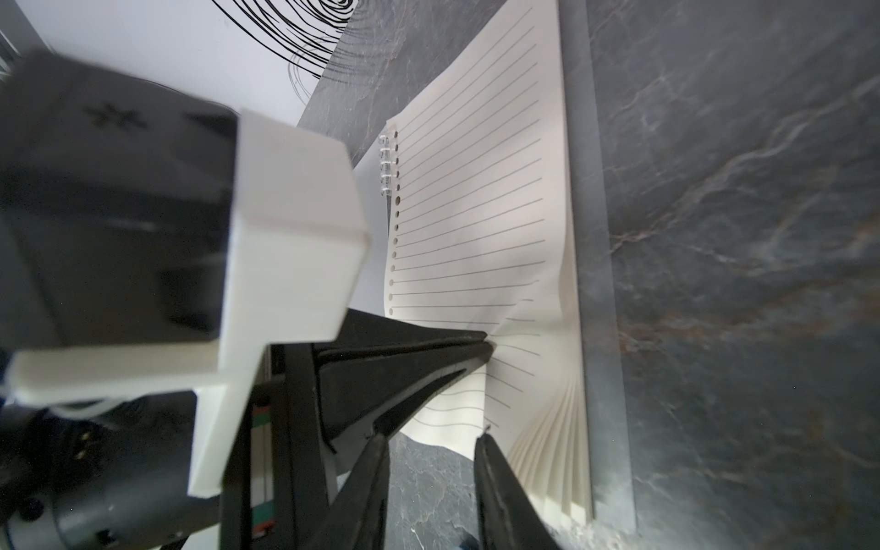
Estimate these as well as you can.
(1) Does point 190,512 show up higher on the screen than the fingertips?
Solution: No.
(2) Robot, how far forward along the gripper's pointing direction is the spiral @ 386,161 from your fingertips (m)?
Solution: Approximately 0.201 metres.
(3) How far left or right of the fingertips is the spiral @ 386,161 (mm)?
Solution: 39 millimetres to the left.
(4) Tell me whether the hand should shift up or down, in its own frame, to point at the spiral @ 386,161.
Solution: Up.
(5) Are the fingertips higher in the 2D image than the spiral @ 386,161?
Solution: No.
